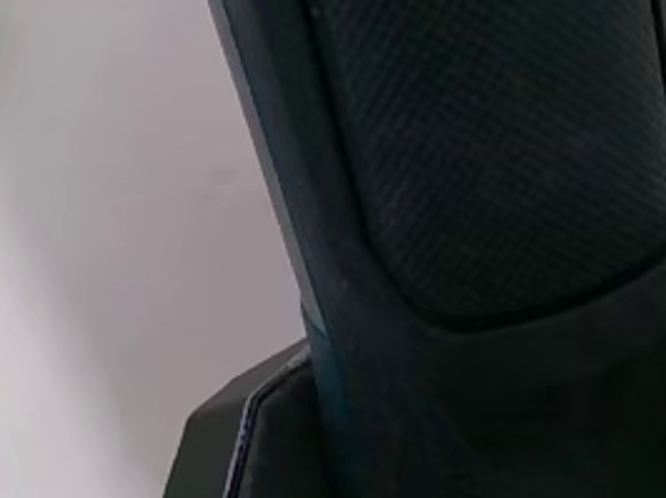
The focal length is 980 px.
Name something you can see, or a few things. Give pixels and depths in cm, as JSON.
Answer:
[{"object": "black driver", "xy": [489, 41], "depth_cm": 6.5}]

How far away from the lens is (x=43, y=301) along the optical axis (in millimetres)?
146

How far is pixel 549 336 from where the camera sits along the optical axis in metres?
0.071

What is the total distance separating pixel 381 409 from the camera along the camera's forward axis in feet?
0.246

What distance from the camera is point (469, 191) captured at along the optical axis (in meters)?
0.067

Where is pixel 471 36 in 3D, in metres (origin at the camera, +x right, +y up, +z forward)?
(0.009, 0.014, 0.064)

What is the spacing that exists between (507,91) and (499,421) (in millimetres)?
25

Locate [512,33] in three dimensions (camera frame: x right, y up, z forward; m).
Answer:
(0.012, 0.014, 0.065)

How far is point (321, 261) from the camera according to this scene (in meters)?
0.072

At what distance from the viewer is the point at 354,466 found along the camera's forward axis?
0.080m

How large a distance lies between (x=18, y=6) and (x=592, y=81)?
0.297 feet

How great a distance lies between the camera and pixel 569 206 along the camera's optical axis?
0.068 metres

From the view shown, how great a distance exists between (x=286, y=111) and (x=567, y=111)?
0.76 inches

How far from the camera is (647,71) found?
0.067 meters
